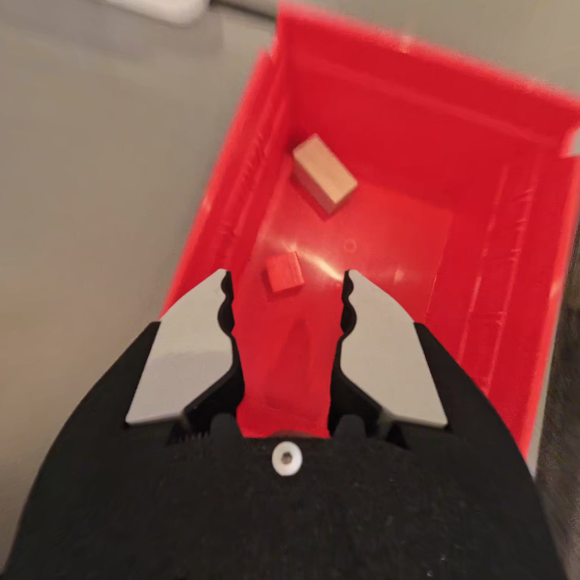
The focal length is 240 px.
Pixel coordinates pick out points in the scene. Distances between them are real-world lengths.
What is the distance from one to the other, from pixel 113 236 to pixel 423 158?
12.20 inches

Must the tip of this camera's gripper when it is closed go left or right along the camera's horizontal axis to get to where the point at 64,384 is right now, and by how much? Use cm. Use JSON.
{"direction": "left", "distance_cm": 21.0}

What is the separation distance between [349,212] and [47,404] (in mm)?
342

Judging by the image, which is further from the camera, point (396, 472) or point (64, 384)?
point (64, 384)

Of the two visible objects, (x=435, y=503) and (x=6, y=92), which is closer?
(x=435, y=503)

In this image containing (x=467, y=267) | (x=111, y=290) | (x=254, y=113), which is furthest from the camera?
(x=111, y=290)

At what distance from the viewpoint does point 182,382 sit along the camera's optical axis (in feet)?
0.223

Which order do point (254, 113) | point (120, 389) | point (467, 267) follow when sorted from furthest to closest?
point (467, 267) → point (254, 113) → point (120, 389)

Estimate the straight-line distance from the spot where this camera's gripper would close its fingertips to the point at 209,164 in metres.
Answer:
0.183

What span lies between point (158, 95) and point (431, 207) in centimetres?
31.1

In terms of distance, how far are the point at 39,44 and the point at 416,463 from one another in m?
0.465

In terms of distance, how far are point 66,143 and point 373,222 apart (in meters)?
0.325

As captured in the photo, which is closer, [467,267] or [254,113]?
[254,113]

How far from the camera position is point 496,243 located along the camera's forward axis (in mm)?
190

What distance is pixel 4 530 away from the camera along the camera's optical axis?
0.696 ft

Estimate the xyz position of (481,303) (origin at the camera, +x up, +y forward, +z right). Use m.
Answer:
(-0.011, 0.187, 0.147)

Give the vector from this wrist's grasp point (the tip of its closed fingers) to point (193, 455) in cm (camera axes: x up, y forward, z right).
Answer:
(-4.3, -9.4, -1.9)

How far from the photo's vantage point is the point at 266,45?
266mm

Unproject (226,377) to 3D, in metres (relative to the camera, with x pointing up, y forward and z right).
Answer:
(-0.025, 0.069, -0.018)

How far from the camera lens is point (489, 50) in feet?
0.894

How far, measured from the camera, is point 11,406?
0.224 meters

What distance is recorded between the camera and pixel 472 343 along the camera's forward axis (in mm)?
183

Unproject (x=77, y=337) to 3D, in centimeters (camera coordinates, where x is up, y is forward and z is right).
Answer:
(-4.5, 23.3, -20.3)

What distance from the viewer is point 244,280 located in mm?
240

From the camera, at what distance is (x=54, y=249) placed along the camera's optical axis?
24.0 cm

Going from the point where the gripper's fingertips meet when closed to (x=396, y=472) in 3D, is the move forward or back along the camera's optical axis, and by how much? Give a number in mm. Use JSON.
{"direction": "back", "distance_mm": 96}

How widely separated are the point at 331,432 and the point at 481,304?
0.166m
